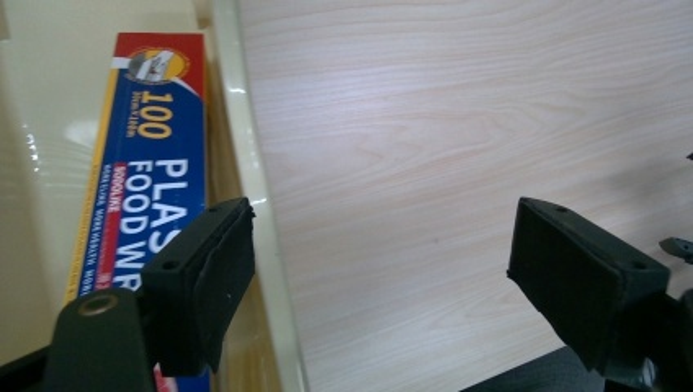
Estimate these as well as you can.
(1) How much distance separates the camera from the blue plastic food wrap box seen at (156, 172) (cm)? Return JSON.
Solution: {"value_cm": 16.6}
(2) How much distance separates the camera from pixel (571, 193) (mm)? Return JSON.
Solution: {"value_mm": 379}
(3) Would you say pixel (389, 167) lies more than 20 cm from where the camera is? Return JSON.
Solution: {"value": true}
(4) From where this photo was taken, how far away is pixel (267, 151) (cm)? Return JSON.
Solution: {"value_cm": 29.2}
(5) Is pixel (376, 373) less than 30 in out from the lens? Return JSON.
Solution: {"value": true}
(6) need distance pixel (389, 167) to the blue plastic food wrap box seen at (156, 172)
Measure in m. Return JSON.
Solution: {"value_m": 0.201}
